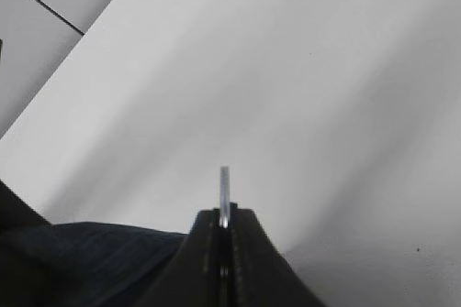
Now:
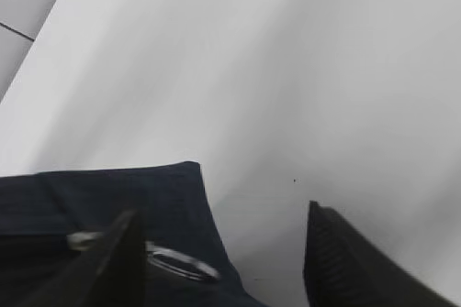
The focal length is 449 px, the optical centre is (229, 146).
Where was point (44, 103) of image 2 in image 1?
[92, 102]
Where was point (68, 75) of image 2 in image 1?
[123, 79]
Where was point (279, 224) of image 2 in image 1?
[388, 288]
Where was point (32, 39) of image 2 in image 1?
[83, 33]
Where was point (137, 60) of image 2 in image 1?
[210, 77]
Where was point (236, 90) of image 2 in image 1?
[335, 131]
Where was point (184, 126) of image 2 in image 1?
[266, 158]
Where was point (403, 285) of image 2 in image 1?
on the gripper
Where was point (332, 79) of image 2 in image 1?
out of view
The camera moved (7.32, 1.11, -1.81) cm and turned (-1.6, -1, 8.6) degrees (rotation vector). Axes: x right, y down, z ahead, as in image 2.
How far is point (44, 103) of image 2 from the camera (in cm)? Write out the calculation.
Match in image 1: (92, 102)
Lens distortion: small
With the camera's turn undone = (92, 102) rotated by (1.6, 1, -8.6) degrees = (94, 110)
Shift in x = 94 - 44 = 50 px
Pixels from centre = 94 - 229 = -135 px
Depth = (focal length * move right - pixels from centre * move ahead) / shift = (449 * 7.32 - (-135) * (-1.81)) / 50 = (3286.68 - 244.35) / 50 = 3042.33 / 50 = 60.8 cm
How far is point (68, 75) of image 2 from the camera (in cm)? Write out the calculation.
Match in image 1: (123, 79)
Lens distortion: small
With the camera's turn undone = (123, 79) rotated by (1.6, 1, -8.6) degrees = (121, 83)
Shift in x = 121 - 68 = 53 px
Pixels from centre = 121 - 229 = -108 px
Depth = (focal length * move right - pixels from centre * move ahead) / shift = (449 * 7.32 - (-108) * (-1.81)) / 53 = (3286.68 - 195.48) / 53 = 3091.2 / 53 = 58.3 cm
